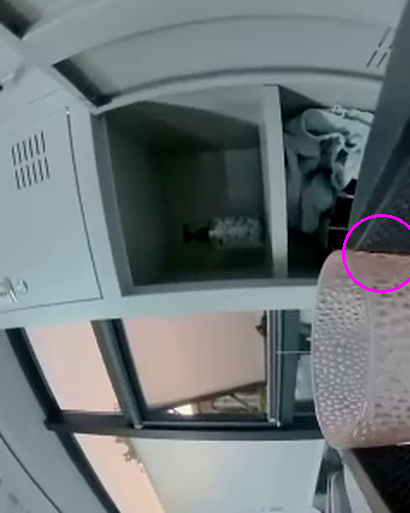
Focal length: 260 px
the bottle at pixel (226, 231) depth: 55.7 cm
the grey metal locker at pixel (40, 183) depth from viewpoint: 34.5 cm
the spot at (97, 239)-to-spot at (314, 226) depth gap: 17.4 cm
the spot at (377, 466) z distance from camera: 4.9 cm
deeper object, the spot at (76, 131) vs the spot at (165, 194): the spot at (165, 194)
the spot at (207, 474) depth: 124.7 cm
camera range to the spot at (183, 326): 122.4 cm
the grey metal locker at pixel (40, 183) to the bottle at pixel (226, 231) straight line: 34.4 cm
